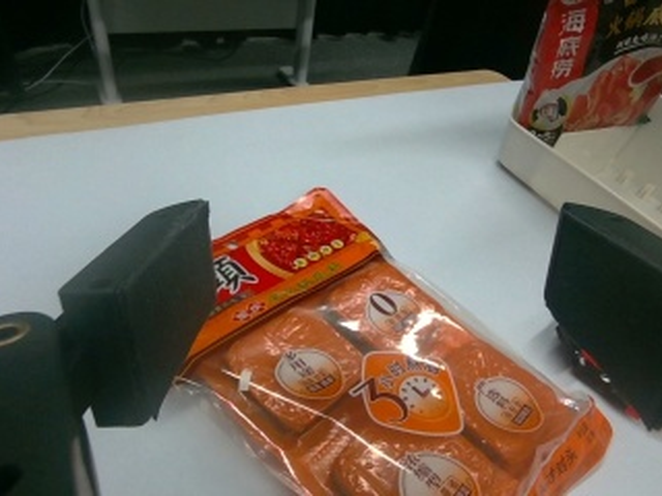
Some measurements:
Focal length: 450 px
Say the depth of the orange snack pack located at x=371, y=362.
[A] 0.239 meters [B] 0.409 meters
A
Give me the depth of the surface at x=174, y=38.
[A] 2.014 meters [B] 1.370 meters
A
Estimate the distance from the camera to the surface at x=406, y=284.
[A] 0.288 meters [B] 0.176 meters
A
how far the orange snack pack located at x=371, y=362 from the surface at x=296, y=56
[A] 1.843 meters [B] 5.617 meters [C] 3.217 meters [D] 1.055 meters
A
